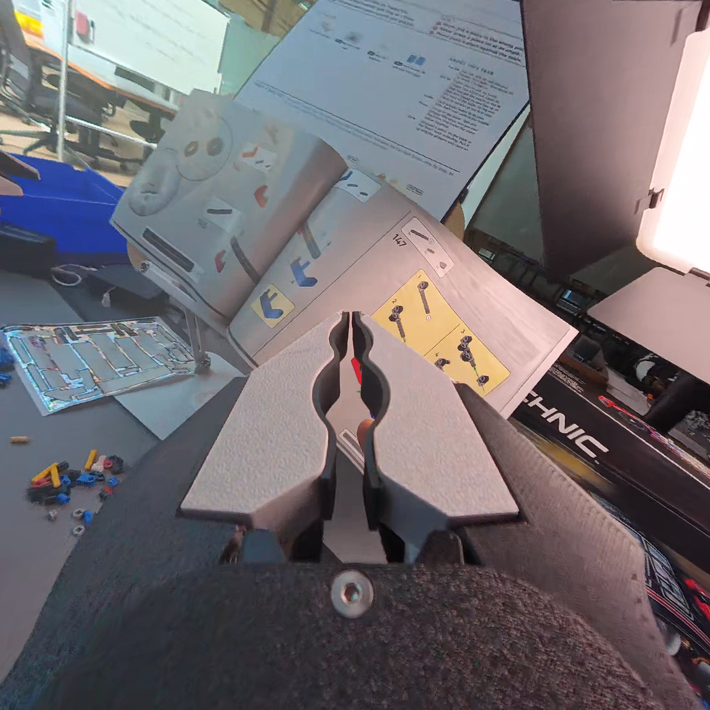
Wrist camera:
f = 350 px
[request] How far back from the lens is the spot at pixel (292, 479) in cm? Leave out the unit.
[reply] 7.0
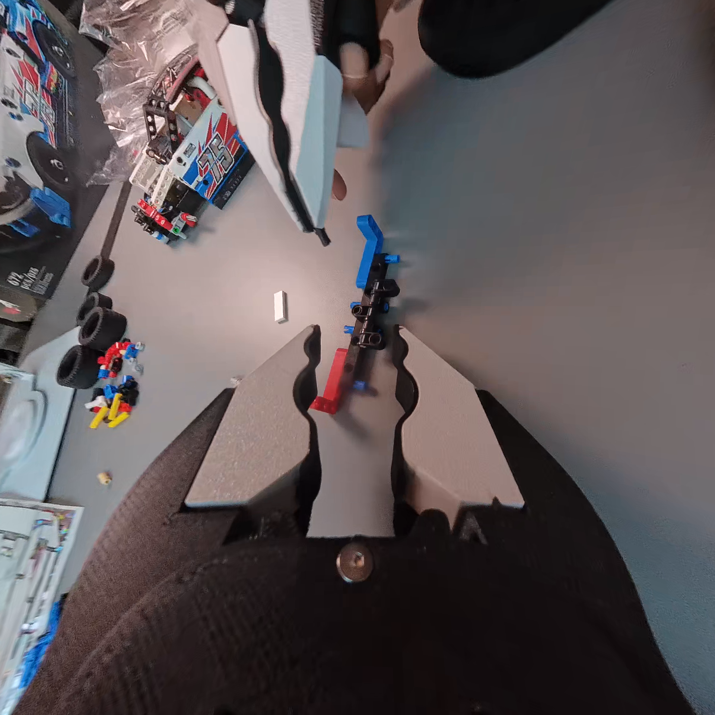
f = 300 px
[request] How far back from the lens is the spot at pixel (710, 520) in cm? Leave out the unit.
[reply] 10.0
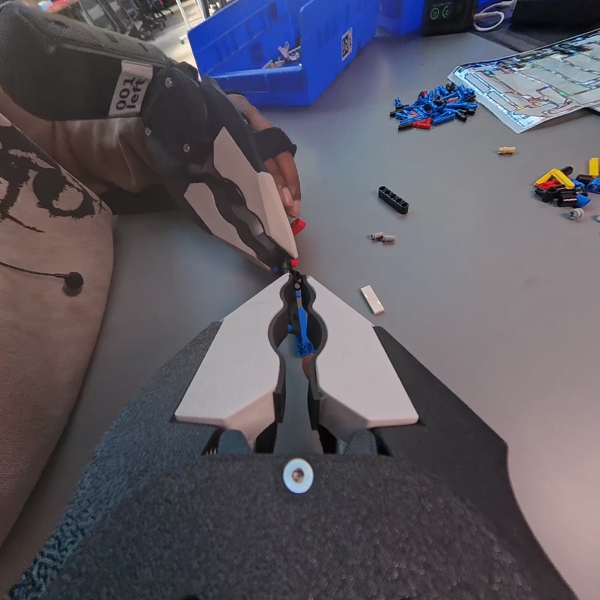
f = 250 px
[request] How far back from the lens is the spot at pixel (365, 269) in cm? Leave out the unit.
[reply] 20.9
